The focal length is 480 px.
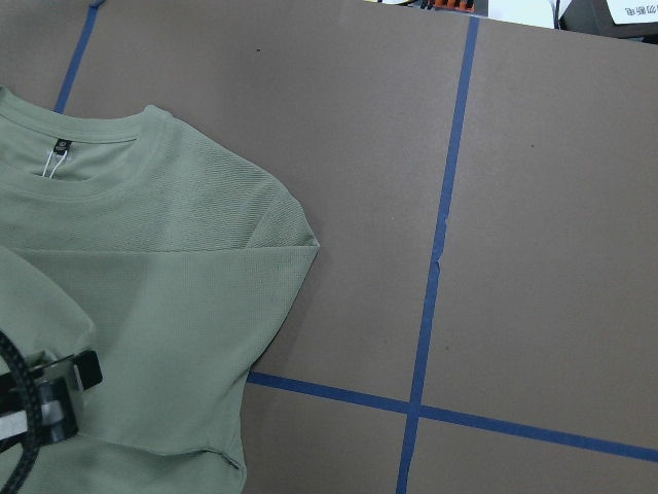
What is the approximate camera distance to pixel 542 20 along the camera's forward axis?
612mm

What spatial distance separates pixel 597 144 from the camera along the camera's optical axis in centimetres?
46.6

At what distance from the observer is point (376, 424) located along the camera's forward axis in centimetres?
40.9

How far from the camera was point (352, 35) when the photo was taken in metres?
0.499

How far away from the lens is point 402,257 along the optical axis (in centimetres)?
44.3

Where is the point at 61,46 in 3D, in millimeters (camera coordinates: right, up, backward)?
(-284, 210, -500)

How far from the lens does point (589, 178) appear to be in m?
0.458

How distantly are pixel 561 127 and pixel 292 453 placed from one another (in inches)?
15.73

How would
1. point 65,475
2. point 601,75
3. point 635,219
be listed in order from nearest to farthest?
point 65,475 < point 635,219 < point 601,75

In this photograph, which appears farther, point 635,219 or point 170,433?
point 635,219

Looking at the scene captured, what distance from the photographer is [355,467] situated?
1.317ft

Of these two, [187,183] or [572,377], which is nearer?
[572,377]

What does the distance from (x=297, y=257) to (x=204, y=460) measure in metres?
0.191

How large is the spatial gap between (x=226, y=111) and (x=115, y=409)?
296mm

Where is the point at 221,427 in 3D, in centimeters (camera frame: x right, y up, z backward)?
(-9.2, -15.3, -40.0)

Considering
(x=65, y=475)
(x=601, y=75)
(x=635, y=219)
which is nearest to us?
(x=65, y=475)

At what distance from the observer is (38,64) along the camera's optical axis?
1.626 ft

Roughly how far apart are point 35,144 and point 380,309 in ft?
1.241

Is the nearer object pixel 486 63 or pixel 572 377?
pixel 572 377

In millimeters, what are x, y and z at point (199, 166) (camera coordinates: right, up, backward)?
(-128, 78, -467)

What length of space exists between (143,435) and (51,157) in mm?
283

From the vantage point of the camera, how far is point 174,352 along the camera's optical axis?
0.424 m

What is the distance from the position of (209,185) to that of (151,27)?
0.193m
